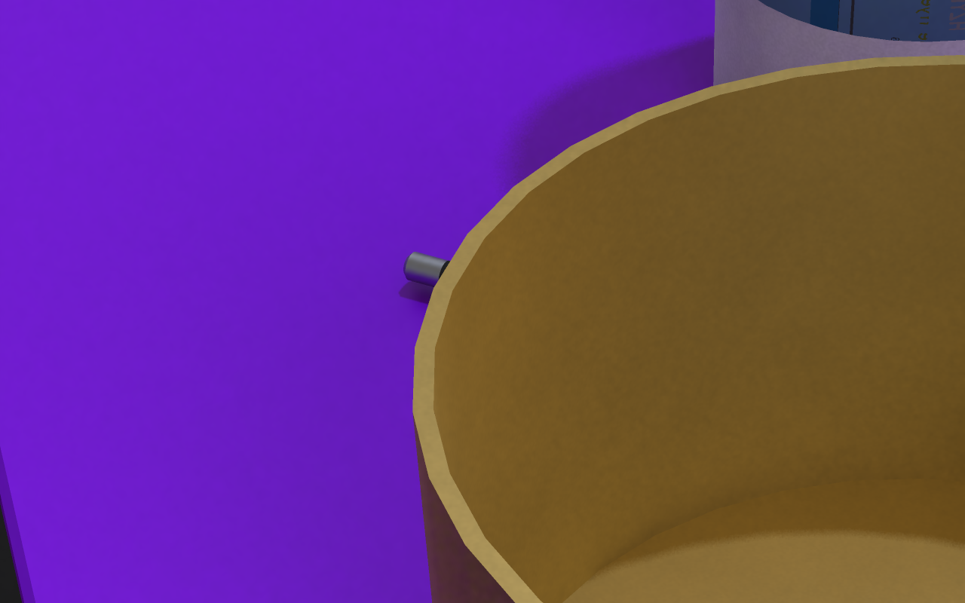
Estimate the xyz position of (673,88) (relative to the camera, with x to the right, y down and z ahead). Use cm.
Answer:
(4.6, -5.1, 60.5)

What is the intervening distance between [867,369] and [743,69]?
0.125 meters

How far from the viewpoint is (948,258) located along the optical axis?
45.3 cm

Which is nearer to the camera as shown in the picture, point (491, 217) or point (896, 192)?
point (491, 217)

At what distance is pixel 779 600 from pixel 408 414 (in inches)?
3.63

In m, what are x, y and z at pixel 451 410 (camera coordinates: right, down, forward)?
(-0.005, 0.017, 0.388)

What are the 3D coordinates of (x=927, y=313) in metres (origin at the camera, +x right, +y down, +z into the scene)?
(0.081, 0.002, 0.460)

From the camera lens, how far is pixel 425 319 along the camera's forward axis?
1.239 feet

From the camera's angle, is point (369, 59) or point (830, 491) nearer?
point (830, 491)

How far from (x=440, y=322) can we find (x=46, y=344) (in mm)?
178

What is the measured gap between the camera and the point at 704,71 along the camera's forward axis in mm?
611

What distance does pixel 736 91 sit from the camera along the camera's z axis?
0.426m

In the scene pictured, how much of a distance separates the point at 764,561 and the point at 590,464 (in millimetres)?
41

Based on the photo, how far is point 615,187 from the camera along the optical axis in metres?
0.421

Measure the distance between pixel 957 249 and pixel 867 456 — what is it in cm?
4.9

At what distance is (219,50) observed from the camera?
2.055 feet

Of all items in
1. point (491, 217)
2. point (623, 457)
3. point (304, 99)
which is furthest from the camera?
point (304, 99)

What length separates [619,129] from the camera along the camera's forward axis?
418 millimetres

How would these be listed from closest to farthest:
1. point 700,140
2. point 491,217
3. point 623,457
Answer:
1. point 491,217
2. point 700,140
3. point 623,457

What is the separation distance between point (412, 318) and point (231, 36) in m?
0.128

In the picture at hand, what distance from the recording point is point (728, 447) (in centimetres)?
47.0

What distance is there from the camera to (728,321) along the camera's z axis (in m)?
0.453
